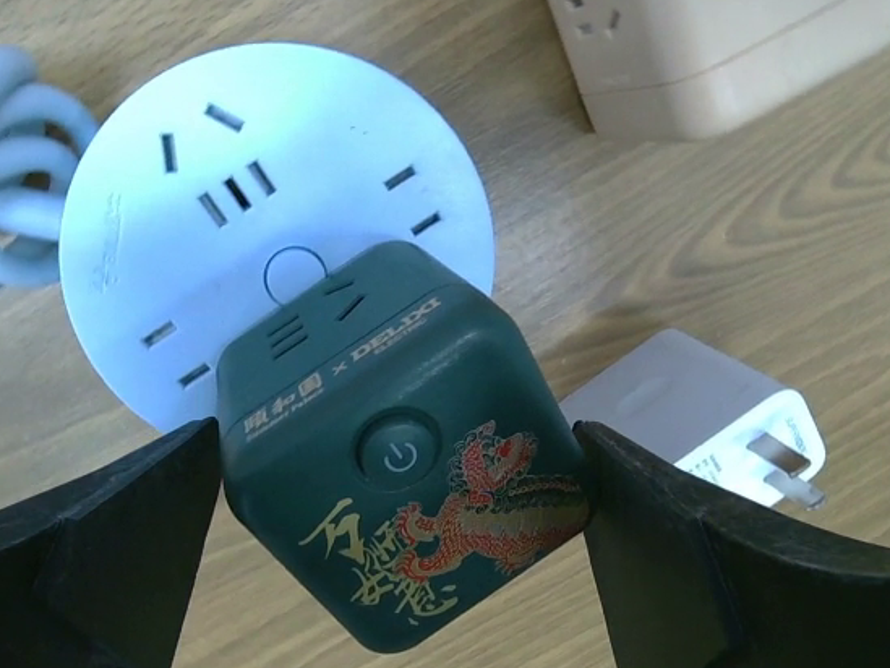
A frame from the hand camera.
In the camera's view, would moving the gripper a little to the right bring it sideways nearer to the beige cube adapter seen at (680, 51)?
yes
In a horizontally flipped copy of this image, which side of the round white socket hub seen at (258, 164) would the beige cube adapter seen at (680, 51) be on, left or right?
left
If a wiper moved leftward across the whole photo, which would it pass later, the dark green cube plug adapter seen at (406, 459) or the round white socket hub seen at (258, 164)?
the round white socket hub
